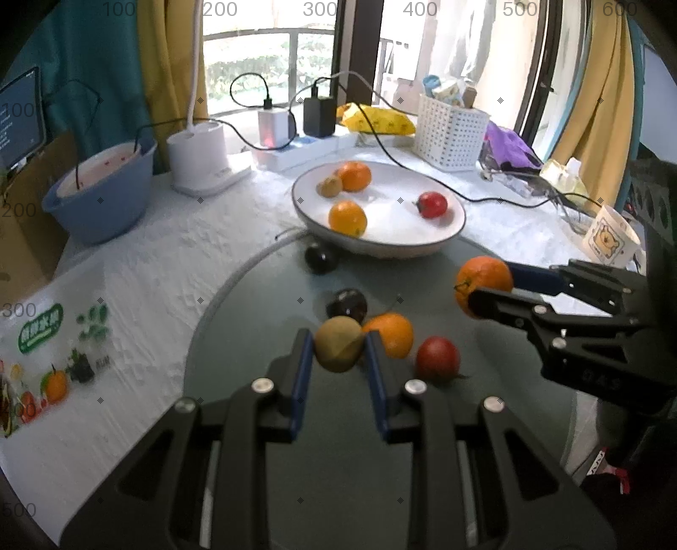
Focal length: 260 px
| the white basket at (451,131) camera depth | 12.8 in. |
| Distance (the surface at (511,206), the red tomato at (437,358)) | 12.6 in. |
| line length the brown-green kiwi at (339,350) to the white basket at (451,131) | 14.6 in. |
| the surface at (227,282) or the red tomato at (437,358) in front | The red tomato at (437,358). |
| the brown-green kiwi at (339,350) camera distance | 4.5 in. |
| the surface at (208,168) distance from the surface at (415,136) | 13.6 in. |
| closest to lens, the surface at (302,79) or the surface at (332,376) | The surface at (332,376). |
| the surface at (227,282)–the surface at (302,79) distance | 79.4 in. |
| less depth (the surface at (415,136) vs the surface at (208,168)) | The surface at (208,168). |
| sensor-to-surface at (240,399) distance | 2.8 in. |
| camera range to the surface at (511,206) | 12.8 in. |
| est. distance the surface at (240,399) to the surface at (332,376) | 3.4 in. |
